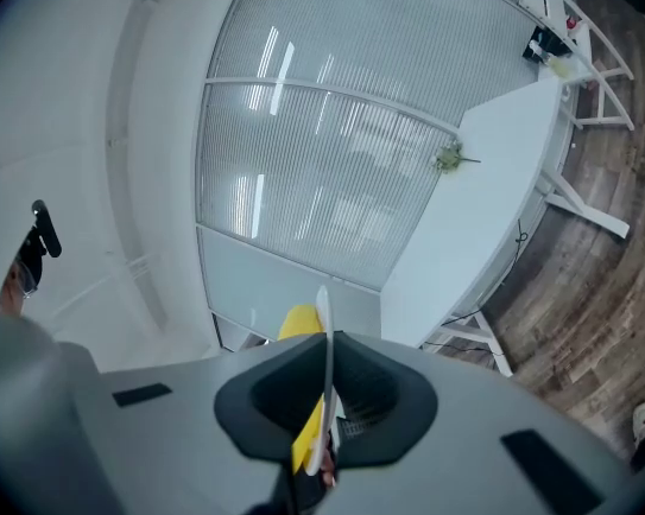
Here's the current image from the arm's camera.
Question: Which is at less depth: point (335, 139) or point (228, 307)?
Answer: Point (335, 139).

Question: Tell me the distance from the viewpoint to point (270, 182). Answer in feet.
Answer: 3.4 ft.

Question: How far is point (215, 304) from me, looking through this camera? Answer in feet.
Answer: 6.0 ft.

Question: How far back from point (366, 267) is point (184, 294) along the optical axis? Answer in feet.
Answer: 2.5 ft.

Question: Camera distance of point (273, 328)? Answer in feet.
Answer: 5.7 ft.

Question: I'm wondering how far point (228, 307) is from point (366, 267). Answer in feet.
Answer: 4.9 ft.

Question: Distance between point (335, 139) and point (215, 304) please
Answer in feet.
Answer: 6.5 ft.

Question: Straight-line distance, point (184, 294) to point (273, 328)? Answer in feet.
Answer: 4.1 ft.

